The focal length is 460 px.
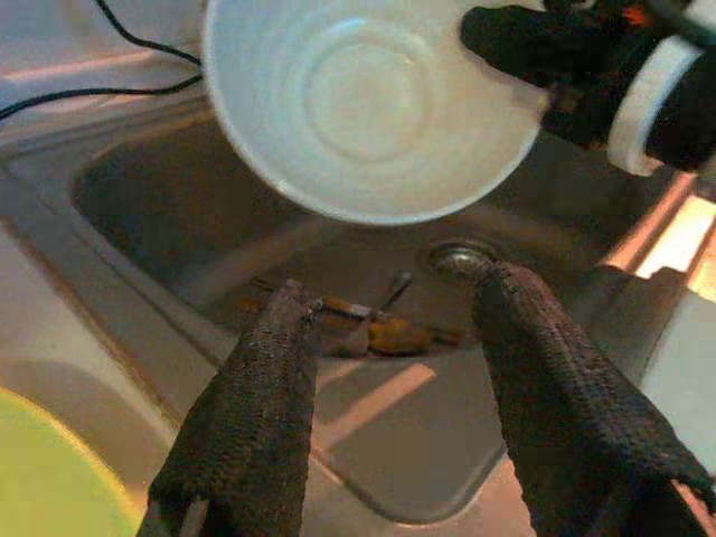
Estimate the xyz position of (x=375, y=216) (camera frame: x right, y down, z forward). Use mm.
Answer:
(6, -26, 213)

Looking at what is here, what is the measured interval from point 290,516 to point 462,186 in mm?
196

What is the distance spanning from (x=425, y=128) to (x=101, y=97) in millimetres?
335

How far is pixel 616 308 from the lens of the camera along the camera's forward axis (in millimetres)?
195

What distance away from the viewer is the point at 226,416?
0.064m

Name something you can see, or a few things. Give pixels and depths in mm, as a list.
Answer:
- drain (461, 258): 559 mm

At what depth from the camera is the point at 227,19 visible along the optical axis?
226 millimetres

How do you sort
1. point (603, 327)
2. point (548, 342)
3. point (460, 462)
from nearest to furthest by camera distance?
point (548, 342), point (460, 462), point (603, 327)

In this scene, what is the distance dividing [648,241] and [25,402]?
28.1 centimetres

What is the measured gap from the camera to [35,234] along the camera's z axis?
25.7 centimetres

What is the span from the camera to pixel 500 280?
0.310 feet

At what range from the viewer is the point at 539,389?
0.071m

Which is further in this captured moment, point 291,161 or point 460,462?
point 291,161

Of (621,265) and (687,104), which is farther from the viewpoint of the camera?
(621,265)

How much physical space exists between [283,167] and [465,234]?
0.404 meters

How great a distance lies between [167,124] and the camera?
398 mm

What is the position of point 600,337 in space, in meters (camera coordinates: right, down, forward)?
(0.096, 0.026, 0.181)

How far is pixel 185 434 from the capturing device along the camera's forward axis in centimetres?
6.4
